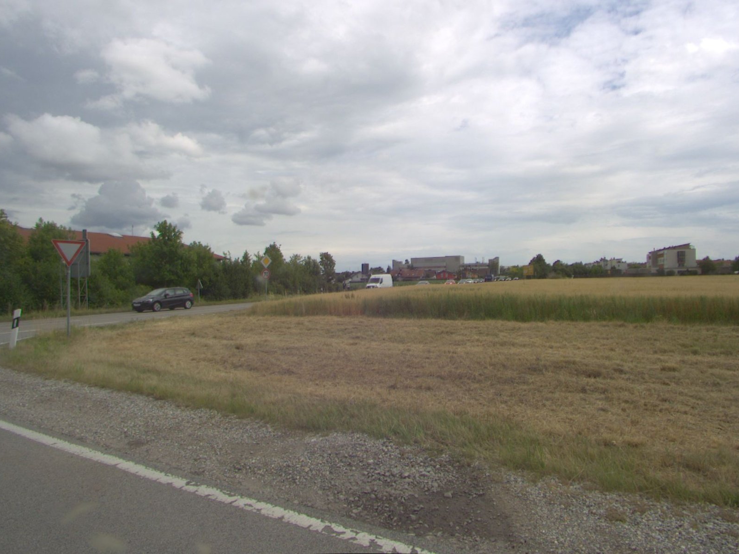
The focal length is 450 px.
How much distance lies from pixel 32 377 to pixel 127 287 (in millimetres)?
39396

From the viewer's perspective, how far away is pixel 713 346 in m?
10.5

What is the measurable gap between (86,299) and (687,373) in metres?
41.2

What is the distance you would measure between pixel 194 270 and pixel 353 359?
46.7 m

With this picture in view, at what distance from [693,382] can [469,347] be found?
480 centimetres

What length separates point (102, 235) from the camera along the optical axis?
67.6m

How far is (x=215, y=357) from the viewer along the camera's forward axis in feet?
30.6

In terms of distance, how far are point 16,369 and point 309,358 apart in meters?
5.40

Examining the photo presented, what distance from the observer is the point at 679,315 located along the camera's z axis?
15754 mm

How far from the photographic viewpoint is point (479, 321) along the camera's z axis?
16.6 m

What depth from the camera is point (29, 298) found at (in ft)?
108

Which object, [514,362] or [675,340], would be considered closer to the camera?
[514,362]

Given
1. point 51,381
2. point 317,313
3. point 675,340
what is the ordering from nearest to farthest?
1. point 51,381
2. point 675,340
3. point 317,313

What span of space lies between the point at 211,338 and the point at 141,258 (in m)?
37.1

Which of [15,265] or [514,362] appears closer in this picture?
[514,362]

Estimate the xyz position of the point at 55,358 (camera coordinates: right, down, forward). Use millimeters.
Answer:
(-6491, 1627, 9302)

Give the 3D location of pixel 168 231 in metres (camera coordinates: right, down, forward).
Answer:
(-20.38, -4.46, 45.89)

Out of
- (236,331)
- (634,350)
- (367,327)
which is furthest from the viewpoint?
(367,327)

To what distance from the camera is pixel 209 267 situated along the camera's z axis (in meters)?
51.9

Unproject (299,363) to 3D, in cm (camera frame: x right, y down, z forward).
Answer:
(-139, 165, 895)

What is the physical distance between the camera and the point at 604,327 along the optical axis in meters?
14.6

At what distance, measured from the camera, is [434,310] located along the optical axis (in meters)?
19.1

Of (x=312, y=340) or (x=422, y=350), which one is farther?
(x=312, y=340)
